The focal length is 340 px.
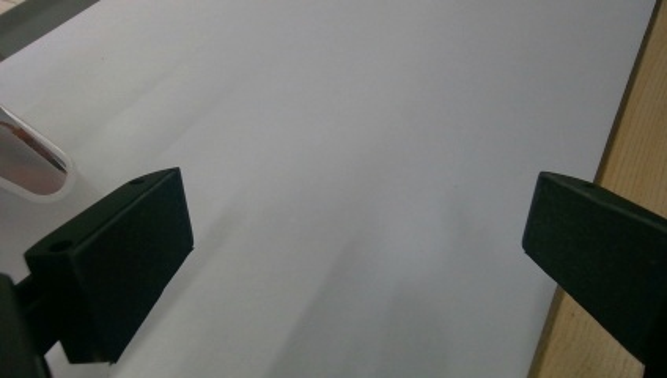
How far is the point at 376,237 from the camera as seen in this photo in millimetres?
153

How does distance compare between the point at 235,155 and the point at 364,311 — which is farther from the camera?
the point at 235,155

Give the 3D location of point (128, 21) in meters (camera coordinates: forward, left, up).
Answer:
(0.345, 0.209, 0.171)

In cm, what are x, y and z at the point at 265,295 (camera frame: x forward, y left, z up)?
(14.6, 2.9, -4.5)

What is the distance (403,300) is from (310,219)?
0.186 ft

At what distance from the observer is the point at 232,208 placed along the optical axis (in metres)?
0.18

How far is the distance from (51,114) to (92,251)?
0.928 ft

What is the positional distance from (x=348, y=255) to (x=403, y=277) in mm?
25

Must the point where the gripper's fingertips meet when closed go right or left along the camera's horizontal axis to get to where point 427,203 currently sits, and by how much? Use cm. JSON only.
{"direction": "right", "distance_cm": 3.3}

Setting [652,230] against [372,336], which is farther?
[372,336]

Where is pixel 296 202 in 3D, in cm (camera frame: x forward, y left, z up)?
(17.2, 1.9, -0.7)

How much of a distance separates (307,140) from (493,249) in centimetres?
11.2

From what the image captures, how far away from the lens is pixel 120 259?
0.07m

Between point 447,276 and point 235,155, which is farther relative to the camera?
point 235,155

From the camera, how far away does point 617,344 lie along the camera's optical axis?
0.373ft

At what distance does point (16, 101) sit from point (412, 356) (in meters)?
0.37

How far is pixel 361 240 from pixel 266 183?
0.06 m

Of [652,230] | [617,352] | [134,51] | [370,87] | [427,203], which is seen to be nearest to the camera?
[652,230]

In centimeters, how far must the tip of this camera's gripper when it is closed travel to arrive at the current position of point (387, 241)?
4.6

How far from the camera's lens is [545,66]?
19.8 cm

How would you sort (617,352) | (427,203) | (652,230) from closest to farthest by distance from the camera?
(652,230) → (617,352) → (427,203)

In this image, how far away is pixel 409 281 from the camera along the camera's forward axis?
138 mm

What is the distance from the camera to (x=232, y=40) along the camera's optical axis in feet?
0.92

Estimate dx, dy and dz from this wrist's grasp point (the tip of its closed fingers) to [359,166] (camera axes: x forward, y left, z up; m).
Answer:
(0.067, -0.004, 0.014)

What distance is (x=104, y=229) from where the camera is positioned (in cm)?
6.4

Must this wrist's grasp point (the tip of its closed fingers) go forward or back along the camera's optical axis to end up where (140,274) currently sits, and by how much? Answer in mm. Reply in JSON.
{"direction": "back", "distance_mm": 39}

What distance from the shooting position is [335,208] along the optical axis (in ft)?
0.54
